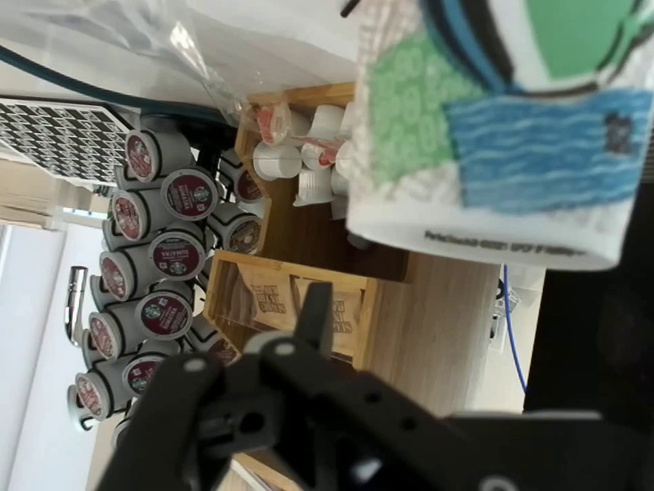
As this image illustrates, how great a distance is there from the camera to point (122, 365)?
51.1 cm

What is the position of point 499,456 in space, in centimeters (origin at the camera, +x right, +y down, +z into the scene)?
(2.9, 3.6, 8.2)

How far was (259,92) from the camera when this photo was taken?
1.307 ft

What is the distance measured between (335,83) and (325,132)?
0.122 ft

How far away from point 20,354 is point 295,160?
9.790 ft

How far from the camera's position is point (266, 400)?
11.4 centimetres

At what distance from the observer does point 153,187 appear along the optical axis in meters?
0.535

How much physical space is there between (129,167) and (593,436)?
0.544 meters

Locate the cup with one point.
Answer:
(499, 156)

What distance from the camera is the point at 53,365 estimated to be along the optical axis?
2858 millimetres

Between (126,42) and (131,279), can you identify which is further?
(131,279)

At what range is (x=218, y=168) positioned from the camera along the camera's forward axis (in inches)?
21.14

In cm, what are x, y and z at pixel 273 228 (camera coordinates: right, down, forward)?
(-4.7, -1.5, 45.1)

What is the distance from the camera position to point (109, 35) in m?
0.354

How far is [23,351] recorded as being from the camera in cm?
285.7

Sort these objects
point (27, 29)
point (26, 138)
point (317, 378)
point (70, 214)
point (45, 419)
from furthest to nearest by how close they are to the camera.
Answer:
point (45, 419)
point (70, 214)
point (26, 138)
point (27, 29)
point (317, 378)

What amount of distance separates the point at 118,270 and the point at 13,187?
1.422 m

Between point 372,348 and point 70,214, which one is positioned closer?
point 372,348
